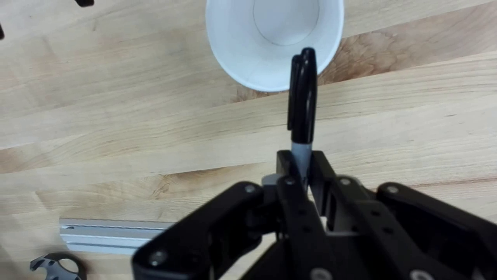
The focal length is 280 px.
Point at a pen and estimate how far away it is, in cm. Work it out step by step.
Location: (304, 101)
Edge pixels: (288, 117), (315, 118)
Apparent span = sqrt((315 - 288)**2 + (118 - 117)**2) = 27 px
Physical span ~ 1.5 cm
Depth = focal length * physical span / apparent span = 280 * 1.5 / 27 = 15.6 cm
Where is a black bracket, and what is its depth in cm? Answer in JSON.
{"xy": [64, 268], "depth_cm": 54.9}
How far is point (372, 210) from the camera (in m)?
0.10
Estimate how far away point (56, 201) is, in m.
0.49
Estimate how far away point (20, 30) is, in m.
0.34
